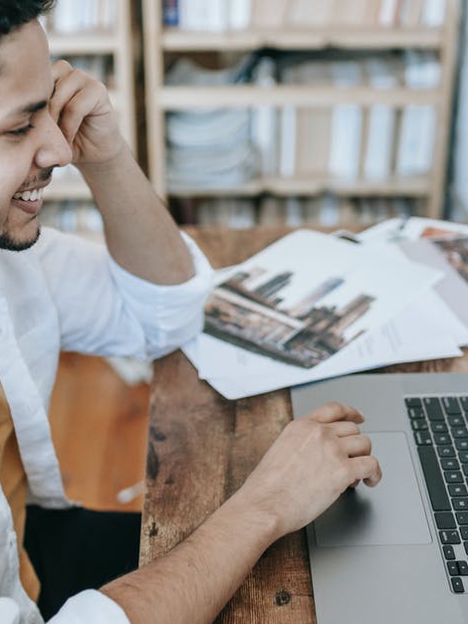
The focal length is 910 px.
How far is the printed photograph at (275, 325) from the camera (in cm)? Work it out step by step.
Edges: (214, 286), (359, 335)
True size: about 20.8 cm
Size in pixels = sqrt((359 - 214)^2 + (335 - 286)^2) = 153 px
Distance from the camera = focal length * true size / size in pixels = 910 * 20.8 / 153 = 123.7 cm
